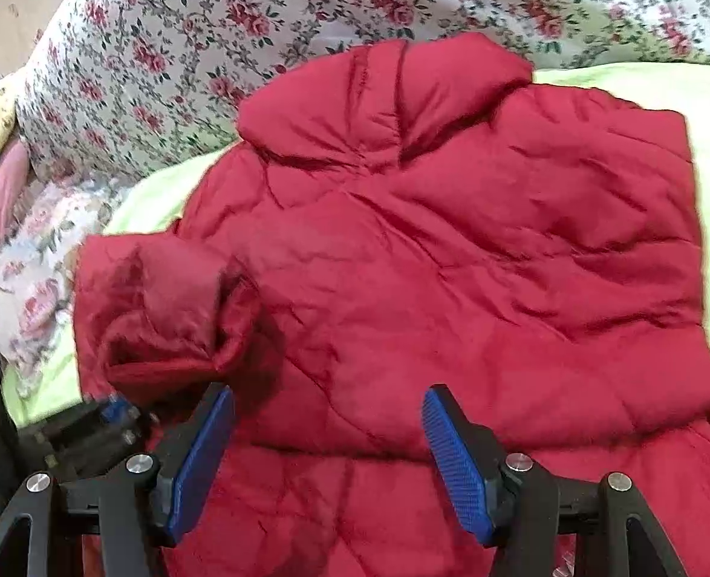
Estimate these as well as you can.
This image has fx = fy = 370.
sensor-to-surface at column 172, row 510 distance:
0.060m
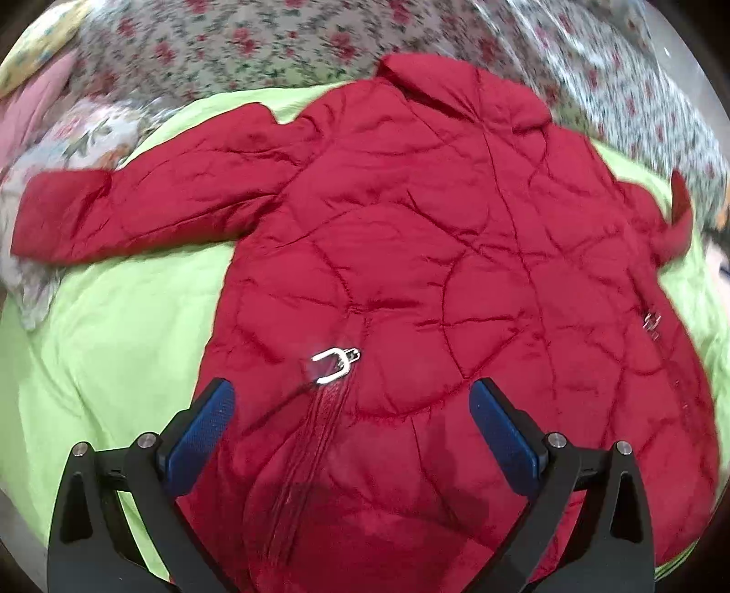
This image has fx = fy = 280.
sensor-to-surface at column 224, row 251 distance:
0.226m
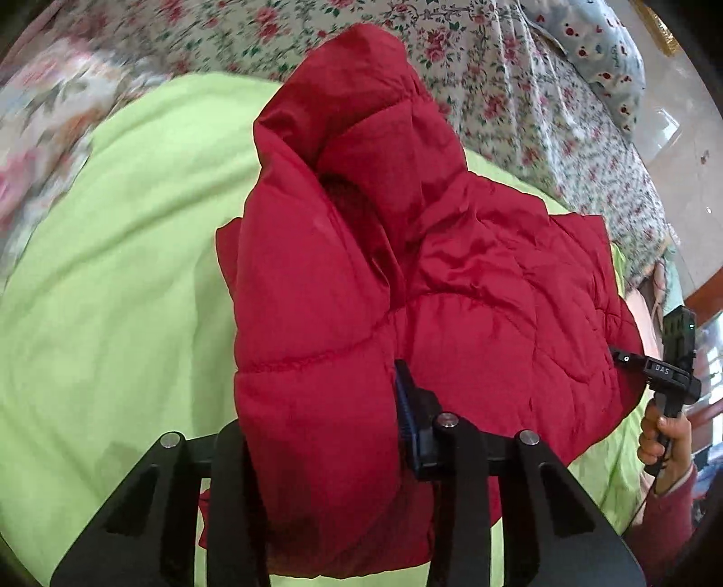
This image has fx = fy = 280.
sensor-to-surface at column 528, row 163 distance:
0.418m
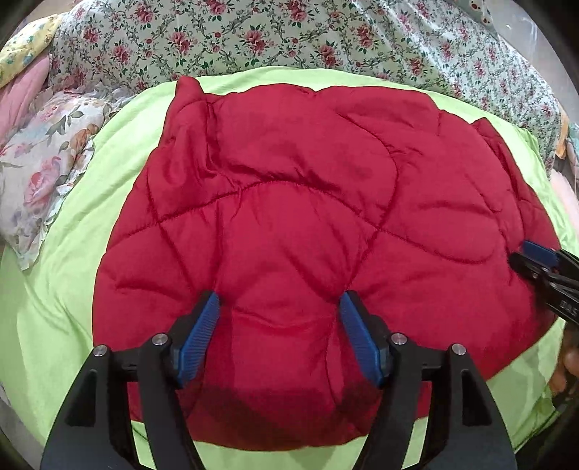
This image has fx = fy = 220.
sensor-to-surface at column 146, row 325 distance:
0.094m
